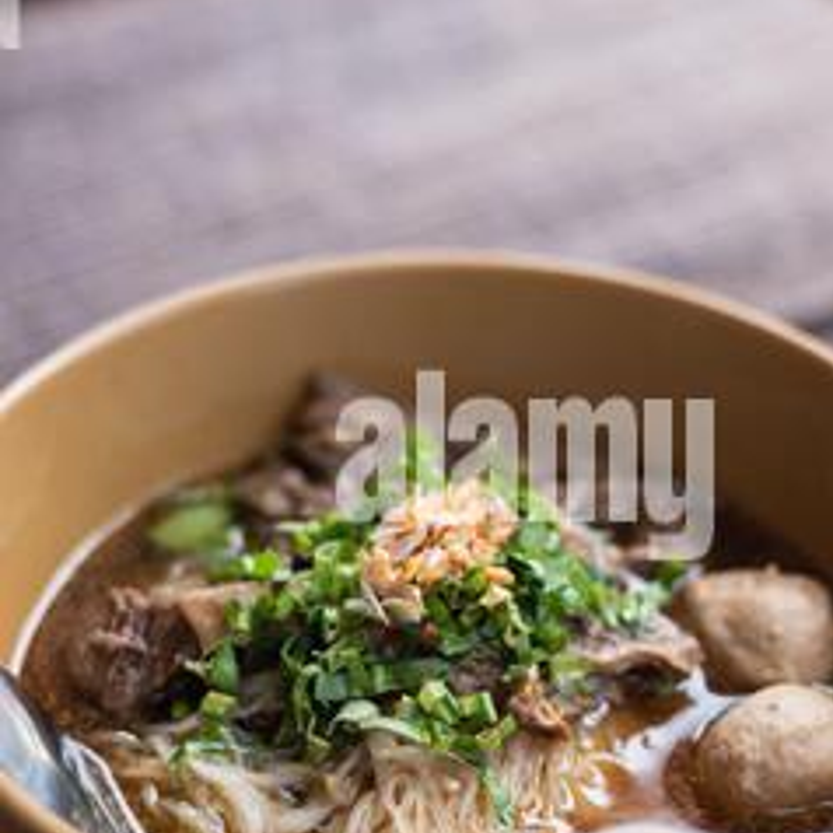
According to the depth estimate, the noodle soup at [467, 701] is four hundred fifty millimetres from the camera.
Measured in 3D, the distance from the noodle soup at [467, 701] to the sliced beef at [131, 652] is fifty-four millimetres.
